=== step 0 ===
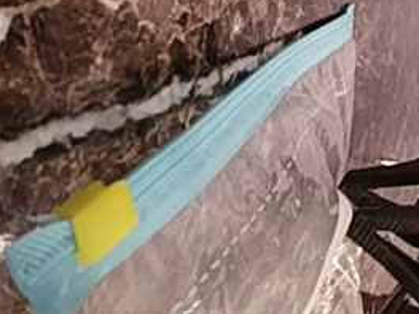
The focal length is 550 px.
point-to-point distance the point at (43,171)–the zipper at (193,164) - 5.5 centimeters
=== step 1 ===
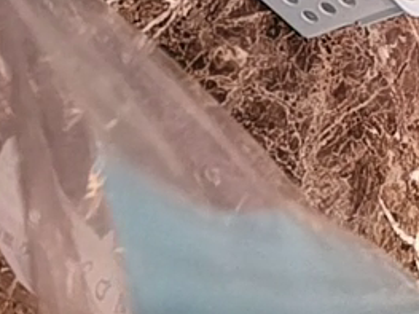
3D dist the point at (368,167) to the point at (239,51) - 10.8 centimeters
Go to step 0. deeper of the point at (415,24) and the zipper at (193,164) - The point at (415,24)
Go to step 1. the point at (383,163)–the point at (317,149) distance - 5.3 centimeters
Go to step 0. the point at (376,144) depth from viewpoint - 35.7 centimeters
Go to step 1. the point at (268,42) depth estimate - 29.5 centimeters
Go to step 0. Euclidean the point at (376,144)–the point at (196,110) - 23.4 centimeters
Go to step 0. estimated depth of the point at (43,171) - 10.8 centimeters
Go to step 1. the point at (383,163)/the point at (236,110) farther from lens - The point at (383,163)
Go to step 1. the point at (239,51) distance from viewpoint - 28.6 centimeters
